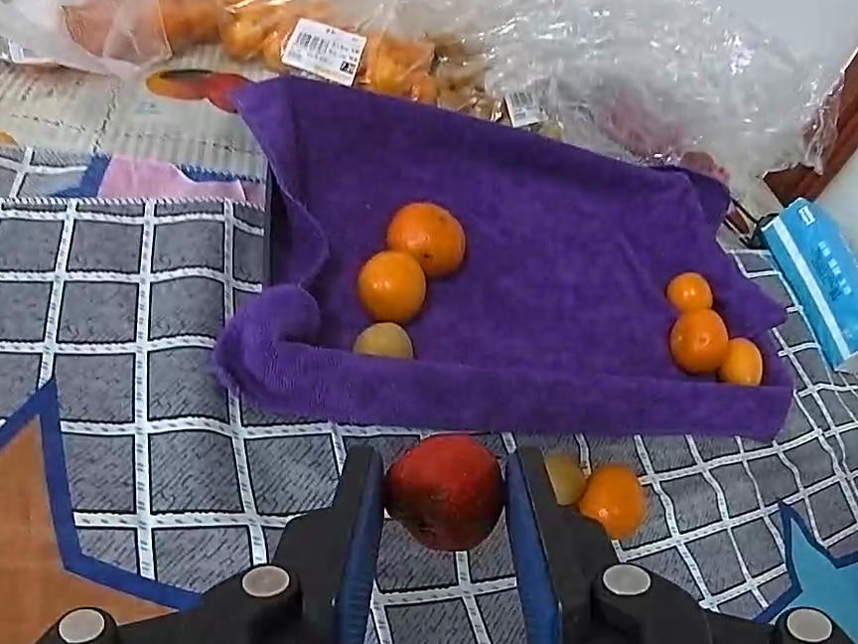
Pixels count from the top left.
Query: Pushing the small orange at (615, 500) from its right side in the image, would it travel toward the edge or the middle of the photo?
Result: the middle
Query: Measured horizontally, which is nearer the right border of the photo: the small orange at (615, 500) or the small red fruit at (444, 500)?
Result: the small orange
